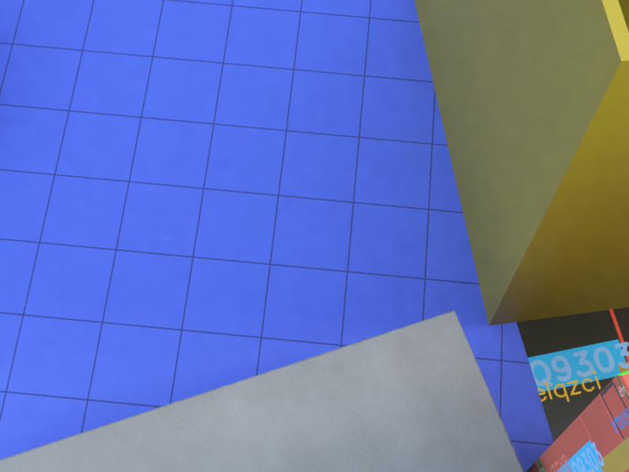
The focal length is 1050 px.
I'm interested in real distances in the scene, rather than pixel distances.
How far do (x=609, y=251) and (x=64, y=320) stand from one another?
0.820 ft

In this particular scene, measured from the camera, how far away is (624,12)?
57.3 centimetres

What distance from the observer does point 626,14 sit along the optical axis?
573 millimetres

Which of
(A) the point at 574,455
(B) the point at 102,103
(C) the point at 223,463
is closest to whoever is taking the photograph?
(A) the point at 574,455

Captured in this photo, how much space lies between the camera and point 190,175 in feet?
1.736

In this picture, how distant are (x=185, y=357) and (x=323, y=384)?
0.324 ft

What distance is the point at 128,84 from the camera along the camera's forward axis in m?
0.551

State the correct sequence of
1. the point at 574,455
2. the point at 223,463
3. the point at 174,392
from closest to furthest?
the point at 574,455 < the point at 223,463 < the point at 174,392

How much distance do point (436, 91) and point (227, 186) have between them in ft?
0.398

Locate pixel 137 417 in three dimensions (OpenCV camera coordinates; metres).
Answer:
(-0.069, 0.070, 0.406)

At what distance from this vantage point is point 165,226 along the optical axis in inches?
20.35

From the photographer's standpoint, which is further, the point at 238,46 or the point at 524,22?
the point at 238,46

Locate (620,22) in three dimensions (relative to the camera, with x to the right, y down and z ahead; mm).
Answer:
(89, -62, 304)

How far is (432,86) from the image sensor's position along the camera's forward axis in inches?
21.82

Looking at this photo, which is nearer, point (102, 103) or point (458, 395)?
point (458, 395)

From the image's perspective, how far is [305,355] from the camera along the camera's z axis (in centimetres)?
49.0

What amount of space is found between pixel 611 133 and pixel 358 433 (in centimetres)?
15.1

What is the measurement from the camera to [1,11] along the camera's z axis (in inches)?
22.40

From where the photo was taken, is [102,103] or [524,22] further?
[102,103]

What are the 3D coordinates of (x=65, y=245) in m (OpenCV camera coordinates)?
(-0.121, 0.004, 0.512)

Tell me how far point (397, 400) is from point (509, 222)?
9.0 cm

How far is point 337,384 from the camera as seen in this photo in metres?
0.413

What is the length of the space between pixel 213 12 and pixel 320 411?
257mm
